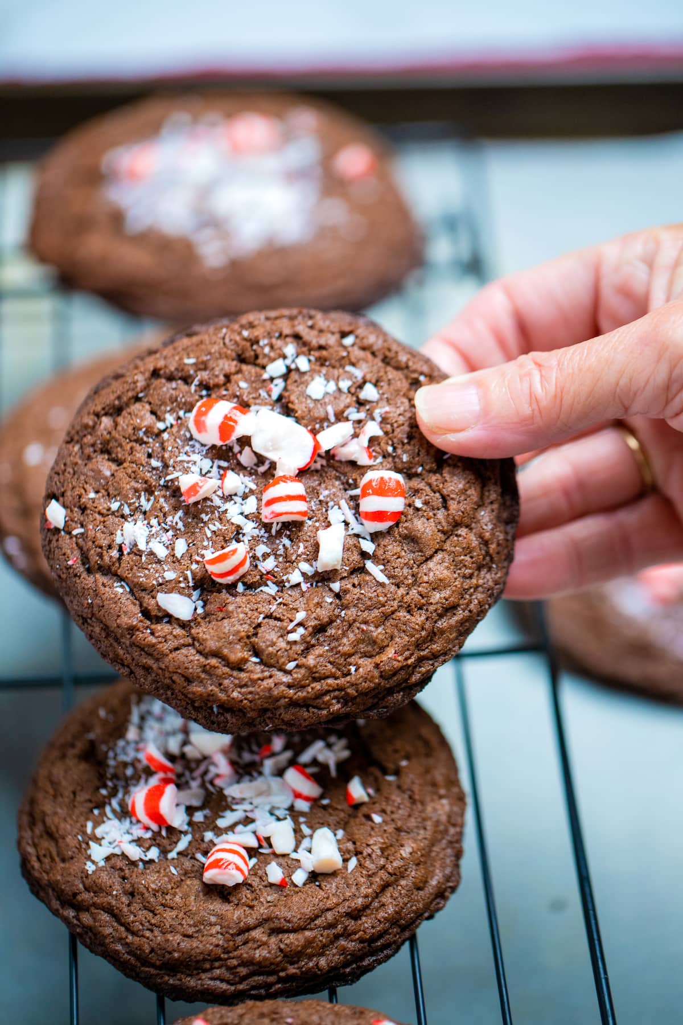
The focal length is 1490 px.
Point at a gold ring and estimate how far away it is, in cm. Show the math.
Position in the image: (639, 459)
Edges: (621, 425), (652, 490)
Size in the image = sqrt((652 - 621)^2 + (490 - 425)^2) = 72 px
Real size ≈ 1.5 cm
Distance from the camera = focal length * real size / size in the image = 1490 * 1.5 / 72 = 31.0 cm
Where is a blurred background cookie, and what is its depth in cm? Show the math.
Position in the image: (224, 206)
Edges: (37, 200), (408, 215)
Size in the image = sqrt((408 - 37)^2 + (215 - 200)^2) = 371 px
Real size ≈ 9.3 cm
Distance from the camera = focal length * real size / size in the image = 1490 * 9.3 / 371 = 37.4 cm
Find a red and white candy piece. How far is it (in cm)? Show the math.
Position in the image: (283, 441)
Edges: (253, 419), (311, 461)
Size in the image = sqrt((311 - 253)^2 + (461 - 419)^2) = 72 px
Real size ≈ 1.2 cm
Distance from the camera = focal length * real size / size in the image = 1490 * 1.2 / 72 = 24.8 cm
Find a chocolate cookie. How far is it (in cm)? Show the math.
Position in the image: (293, 573)
Edges: (47, 487), (506, 565)
Size in the image = sqrt((506 - 47)^2 + (565 - 487)^2) = 466 px
Real size ≈ 7.6 cm
Distance from the camera = focal length * real size / size in the image = 1490 * 7.6 / 466 = 24.3 cm
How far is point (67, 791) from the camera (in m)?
0.269
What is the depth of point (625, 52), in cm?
43.1
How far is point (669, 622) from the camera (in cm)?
34.5
